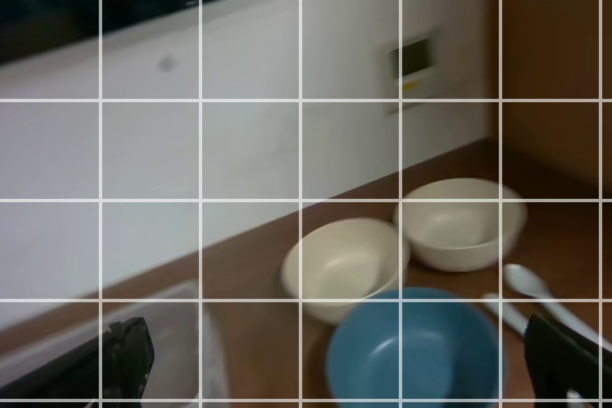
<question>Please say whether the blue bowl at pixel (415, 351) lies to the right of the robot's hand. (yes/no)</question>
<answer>Yes</answer>
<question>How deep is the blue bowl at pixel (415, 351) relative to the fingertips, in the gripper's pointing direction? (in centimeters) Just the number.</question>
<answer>23.9</answer>
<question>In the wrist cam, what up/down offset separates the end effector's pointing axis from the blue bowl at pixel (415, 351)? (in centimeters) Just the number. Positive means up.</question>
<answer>-25.8</answer>
